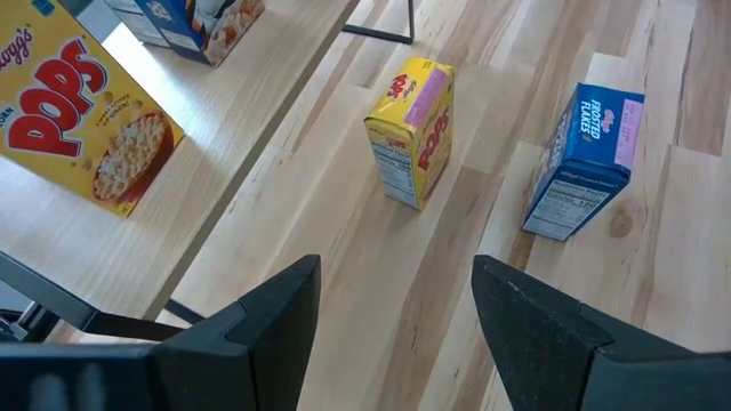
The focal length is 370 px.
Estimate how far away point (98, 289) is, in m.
0.220
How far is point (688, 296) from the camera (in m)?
0.304
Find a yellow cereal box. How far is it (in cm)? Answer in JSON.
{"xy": [89, 135], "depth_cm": 20.2}
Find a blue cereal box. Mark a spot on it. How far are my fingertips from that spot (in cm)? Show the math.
Where the fingertips would meet: pixel (402, 273), depth ≈ 11.0 cm
Blue cereal box: pixel (585, 169), depth ≈ 23.5 cm
Ahead = object depth - fingertip depth = 23.5 - 11.0 = 12.5 cm
Right of the fingertips ≈ 12.9 cm
Down from the fingertips ≈ -4.4 cm
Straight-line distance = sqrt(ahead^2 + right^2 + down^2) = sqrt(12.5^2 + 12.9^2 + (-4.4)^2) = 18.5 cm
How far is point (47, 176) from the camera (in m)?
0.189
